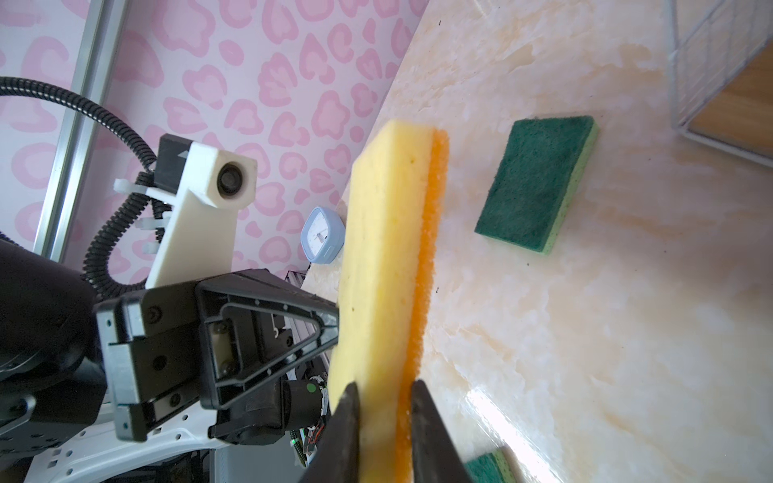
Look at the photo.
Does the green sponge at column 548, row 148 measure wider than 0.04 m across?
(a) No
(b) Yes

b

